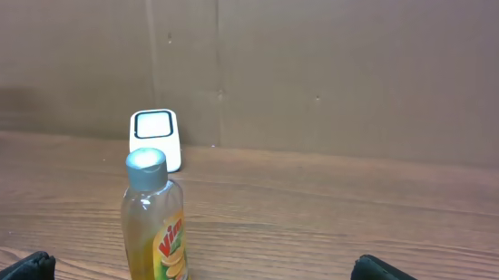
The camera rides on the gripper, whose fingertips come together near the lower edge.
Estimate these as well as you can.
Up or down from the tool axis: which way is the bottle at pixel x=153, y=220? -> down
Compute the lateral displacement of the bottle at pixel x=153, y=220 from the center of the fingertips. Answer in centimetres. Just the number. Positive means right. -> -4.7
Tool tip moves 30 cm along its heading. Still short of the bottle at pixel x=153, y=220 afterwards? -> No.
